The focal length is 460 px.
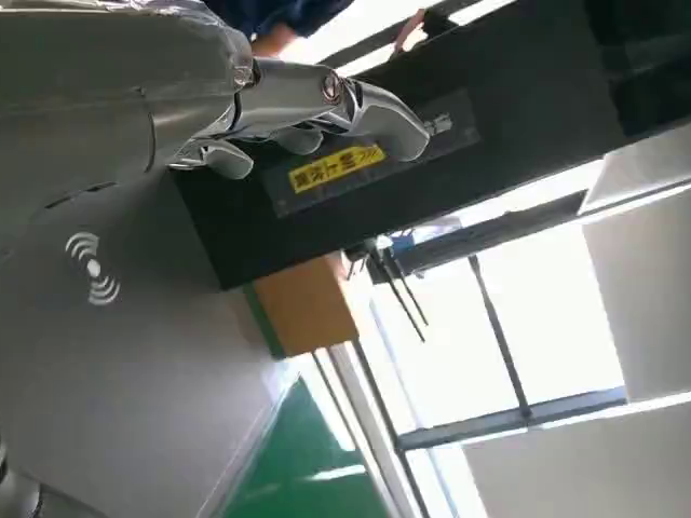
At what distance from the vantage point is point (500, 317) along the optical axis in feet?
9.30

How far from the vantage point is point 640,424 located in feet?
8.57

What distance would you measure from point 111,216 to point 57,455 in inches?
7.18

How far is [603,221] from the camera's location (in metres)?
2.47

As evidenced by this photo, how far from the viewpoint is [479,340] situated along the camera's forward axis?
2.89m

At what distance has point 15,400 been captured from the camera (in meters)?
0.22

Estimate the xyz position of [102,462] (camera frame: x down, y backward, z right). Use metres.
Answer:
(0.118, -0.256, -0.141)

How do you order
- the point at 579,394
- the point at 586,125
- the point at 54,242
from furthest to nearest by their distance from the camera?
the point at 579,394 > the point at 586,125 > the point at 54,242

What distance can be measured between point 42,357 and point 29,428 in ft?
0.13

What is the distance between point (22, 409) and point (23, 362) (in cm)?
2.5

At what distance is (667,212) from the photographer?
239.5cm

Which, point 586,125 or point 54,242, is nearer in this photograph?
point 54,242

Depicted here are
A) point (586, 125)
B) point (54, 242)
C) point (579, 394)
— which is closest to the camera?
point (54, 242)

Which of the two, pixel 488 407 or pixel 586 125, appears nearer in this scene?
pixel 586 125

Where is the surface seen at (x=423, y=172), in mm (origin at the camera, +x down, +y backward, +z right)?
(-75, -405, 67)

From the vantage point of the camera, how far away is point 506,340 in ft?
9.31

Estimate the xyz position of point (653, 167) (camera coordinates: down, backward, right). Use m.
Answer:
(-0.458, -2.416, 1.539)

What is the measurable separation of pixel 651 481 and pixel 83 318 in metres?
3.21

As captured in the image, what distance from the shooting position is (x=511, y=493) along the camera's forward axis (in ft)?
9.32

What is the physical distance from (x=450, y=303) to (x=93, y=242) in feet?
9.02

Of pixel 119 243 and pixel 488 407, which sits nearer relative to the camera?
pixel 119 243

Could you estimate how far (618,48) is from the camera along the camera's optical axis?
0.36 meters

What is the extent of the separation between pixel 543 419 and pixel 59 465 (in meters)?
2.97
